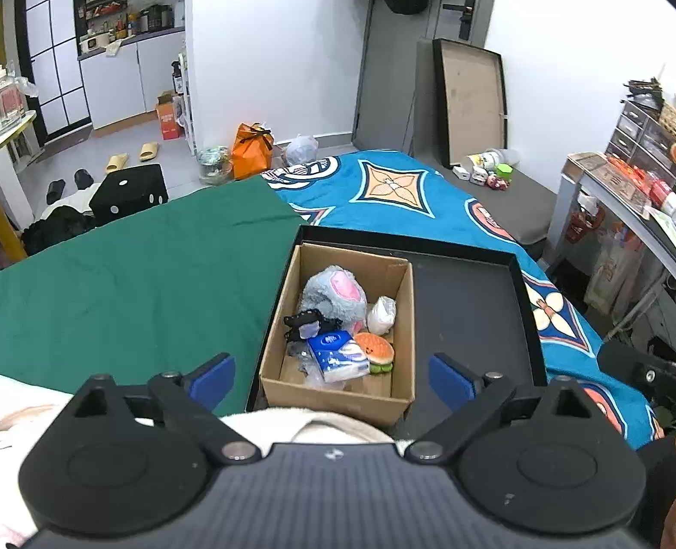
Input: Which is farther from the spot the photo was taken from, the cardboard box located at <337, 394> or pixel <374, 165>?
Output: pixel <374, 165>
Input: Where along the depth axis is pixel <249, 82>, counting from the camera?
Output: around 133.2cm
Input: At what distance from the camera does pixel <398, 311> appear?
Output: around 42.4cm
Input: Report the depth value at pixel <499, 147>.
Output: around 99.3cm
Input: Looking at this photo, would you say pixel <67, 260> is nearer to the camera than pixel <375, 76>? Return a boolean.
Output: true
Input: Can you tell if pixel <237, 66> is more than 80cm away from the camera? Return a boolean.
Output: true
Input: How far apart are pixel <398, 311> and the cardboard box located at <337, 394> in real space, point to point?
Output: around 17.4cm
